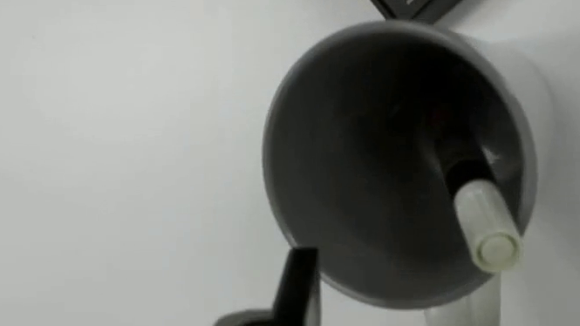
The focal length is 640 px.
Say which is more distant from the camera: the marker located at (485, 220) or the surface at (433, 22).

the surface at (433, 22)

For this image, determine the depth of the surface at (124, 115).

39.9 cm

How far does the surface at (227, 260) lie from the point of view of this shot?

38.5 cm

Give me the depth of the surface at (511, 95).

17.3 cm

